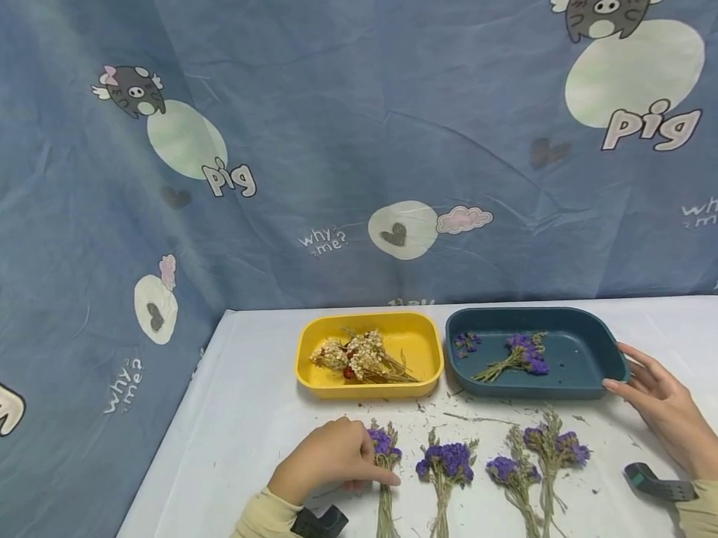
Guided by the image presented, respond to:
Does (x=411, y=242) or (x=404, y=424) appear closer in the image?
(x=404, y=424)

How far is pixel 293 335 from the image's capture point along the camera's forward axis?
0.75 m

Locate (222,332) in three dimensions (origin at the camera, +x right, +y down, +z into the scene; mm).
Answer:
(-296, 154, 765)

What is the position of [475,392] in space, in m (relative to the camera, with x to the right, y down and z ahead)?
(0.184, 0.220, 0.591)

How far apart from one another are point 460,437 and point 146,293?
0.53 m

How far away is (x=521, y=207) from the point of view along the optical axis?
0.61m

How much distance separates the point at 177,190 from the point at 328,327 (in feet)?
1.29

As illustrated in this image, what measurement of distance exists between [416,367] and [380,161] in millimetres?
383

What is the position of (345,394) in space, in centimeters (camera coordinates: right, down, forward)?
(-2.4, 23.2, 60.1)

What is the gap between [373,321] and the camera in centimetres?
69.0

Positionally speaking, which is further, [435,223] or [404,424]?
[435,223]

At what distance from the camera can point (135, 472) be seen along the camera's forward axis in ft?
1.69

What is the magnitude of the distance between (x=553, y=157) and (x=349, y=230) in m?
0.34

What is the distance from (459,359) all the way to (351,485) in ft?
0.92

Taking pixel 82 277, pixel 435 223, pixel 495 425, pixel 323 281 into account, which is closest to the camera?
pixel 82 277

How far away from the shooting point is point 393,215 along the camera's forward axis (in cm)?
60.1

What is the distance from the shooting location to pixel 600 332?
2.072 feet

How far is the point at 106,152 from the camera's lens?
0.53m

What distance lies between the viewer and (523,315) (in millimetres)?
660

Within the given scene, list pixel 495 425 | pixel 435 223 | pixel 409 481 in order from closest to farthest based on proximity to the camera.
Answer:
pixel 409 481 → pixel 495 425 → pixel 435 223

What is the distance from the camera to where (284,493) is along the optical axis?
1.310 ft

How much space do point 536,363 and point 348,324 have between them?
0.32m

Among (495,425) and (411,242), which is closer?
(495,425)
